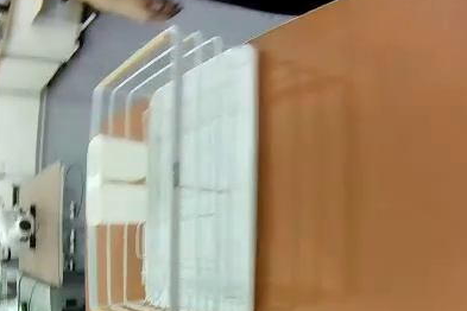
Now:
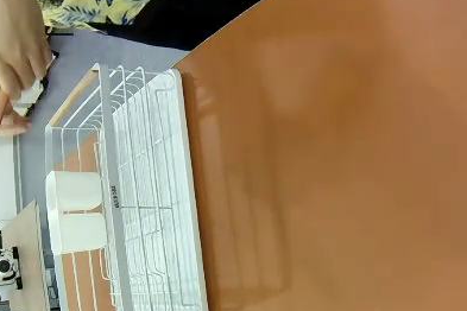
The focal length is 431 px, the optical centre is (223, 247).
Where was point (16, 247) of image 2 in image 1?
[34, 206]
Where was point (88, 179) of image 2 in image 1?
[135, 149]
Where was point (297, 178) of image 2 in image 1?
[378, 184]
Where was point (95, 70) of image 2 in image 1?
[168, 34]
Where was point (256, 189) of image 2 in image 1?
[328, 187]
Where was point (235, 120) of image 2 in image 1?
[314, 111]
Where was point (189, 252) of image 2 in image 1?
[241, 241]
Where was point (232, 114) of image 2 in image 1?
[310, 104]
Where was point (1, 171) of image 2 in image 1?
[25, 126]
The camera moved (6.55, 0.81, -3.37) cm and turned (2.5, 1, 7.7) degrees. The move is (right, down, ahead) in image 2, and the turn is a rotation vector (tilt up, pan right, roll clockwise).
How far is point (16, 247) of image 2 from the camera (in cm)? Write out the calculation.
In image 1: (34, 206)
Lens distortion: too large to triangulate
Estimated depth ≈ 230.1 cm
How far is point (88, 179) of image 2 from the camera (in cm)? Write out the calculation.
In image 1: (135, 149)
Lens distortion: too large to triangulate
Estimated depth ≈ 79.2 cm
